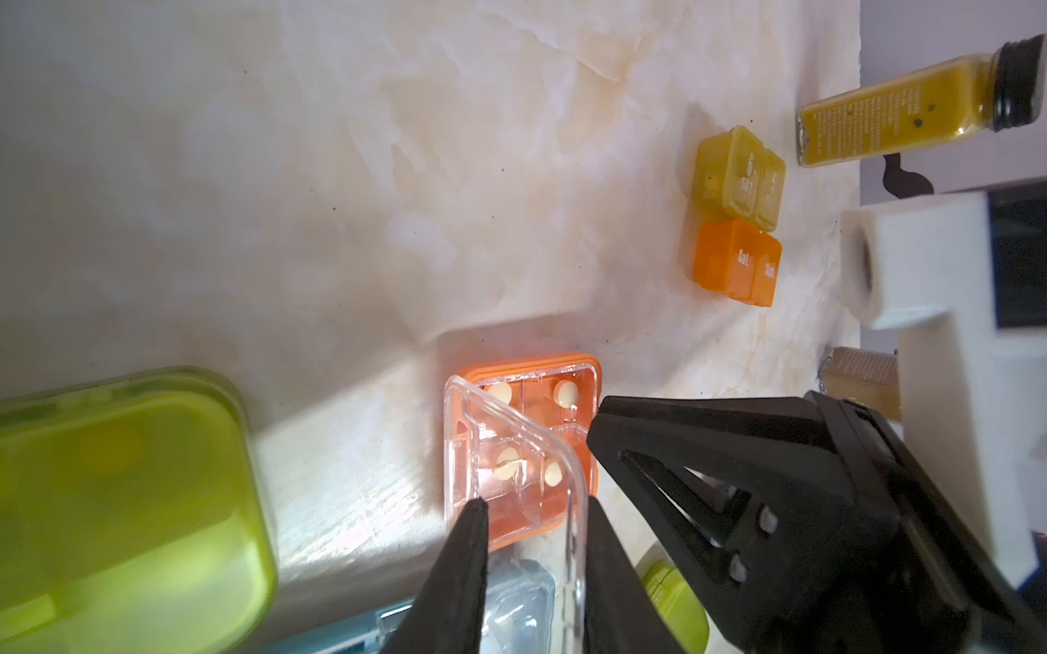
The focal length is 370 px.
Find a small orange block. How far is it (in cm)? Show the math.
Position in the image: (739, 253)
Edges: (730, 296), (744, 220)
Size in pixels = sqrt((744 - 730)**2 + (296 - 220)**2) = 77 px
Actual size ~ 4.2 cm
Depth = focal length * actual size / size in pixels = 370 * 4.2 / 77 = 20.2 cm
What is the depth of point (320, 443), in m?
0.119
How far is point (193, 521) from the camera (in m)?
0.087
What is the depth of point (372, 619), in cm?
12.0
